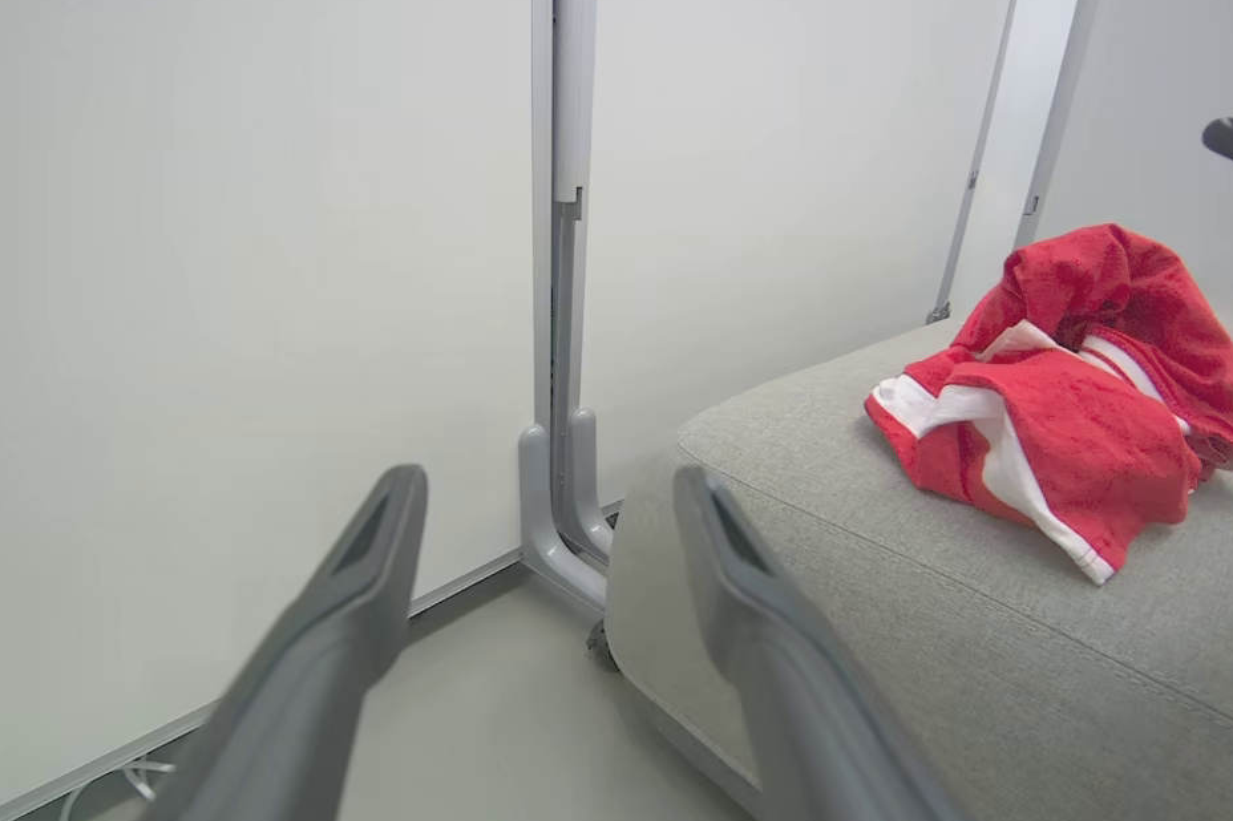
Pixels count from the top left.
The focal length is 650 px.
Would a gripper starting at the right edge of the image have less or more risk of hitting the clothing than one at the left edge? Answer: More.
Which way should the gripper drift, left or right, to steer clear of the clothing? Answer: Left.
